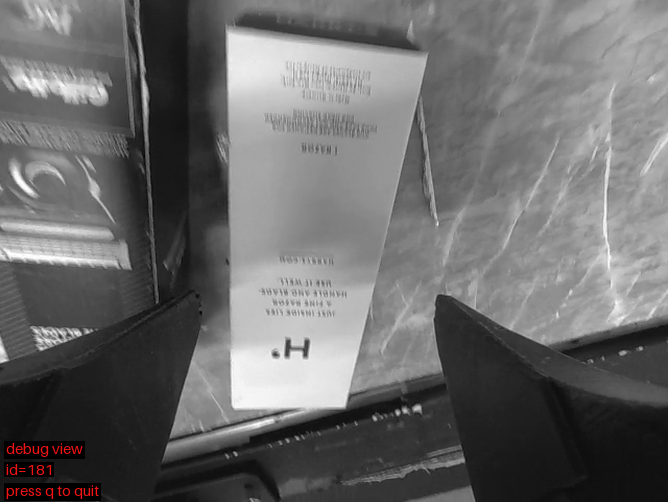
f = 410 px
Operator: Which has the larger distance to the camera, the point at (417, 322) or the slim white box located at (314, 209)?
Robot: the point at (417, 322)
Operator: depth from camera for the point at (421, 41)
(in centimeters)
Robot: 14.5 centimeters
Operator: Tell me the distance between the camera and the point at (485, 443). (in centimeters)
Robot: 9.8 centimeters
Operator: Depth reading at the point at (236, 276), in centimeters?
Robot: 15.2 centimeters
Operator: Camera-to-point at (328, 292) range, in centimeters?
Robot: 16.1 centimeters
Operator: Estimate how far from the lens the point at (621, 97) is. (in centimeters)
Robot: 16.4 centimeters
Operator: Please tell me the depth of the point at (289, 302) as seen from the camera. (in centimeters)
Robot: 16.2 centimeters
